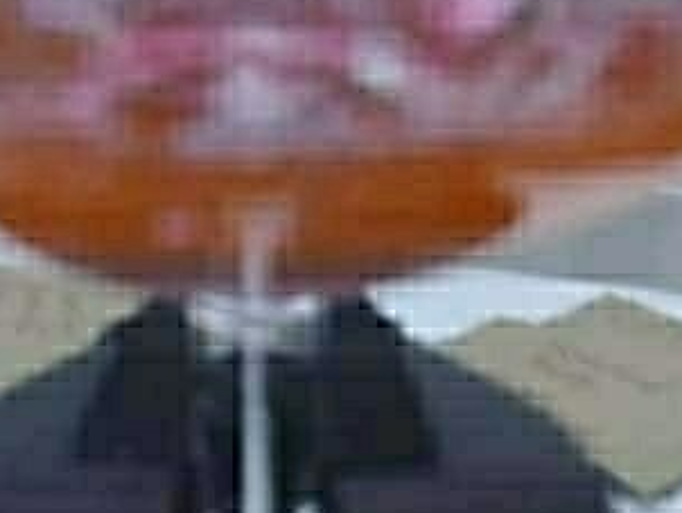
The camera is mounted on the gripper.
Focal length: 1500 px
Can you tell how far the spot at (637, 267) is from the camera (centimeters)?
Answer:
158.1
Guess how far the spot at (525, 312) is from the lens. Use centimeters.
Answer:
133.4
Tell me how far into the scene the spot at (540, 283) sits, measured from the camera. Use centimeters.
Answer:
140.2
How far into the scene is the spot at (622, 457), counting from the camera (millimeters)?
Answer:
1068
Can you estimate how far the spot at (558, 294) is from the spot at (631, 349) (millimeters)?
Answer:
133
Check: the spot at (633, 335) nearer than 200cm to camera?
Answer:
yes
